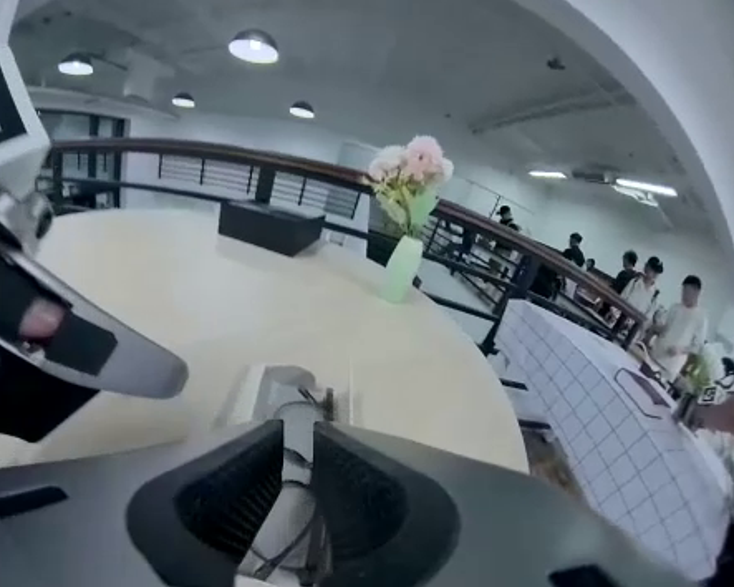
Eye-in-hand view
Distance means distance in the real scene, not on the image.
Input: How far is the spot at (154, 408) to the spot at (224, 98)?
Output: 6.226 m.
Input: The case @ (259, 387) — depth?
Output: 0.181 m.
Input: need distance the case @ (259, 387) to the spot at (497, 412)
Output: 0.298 m.
Input: If you stretched a string from the spot at (146, 319) straight to the spot at (232, 256), how long would it be?
Output: 0.247 m.
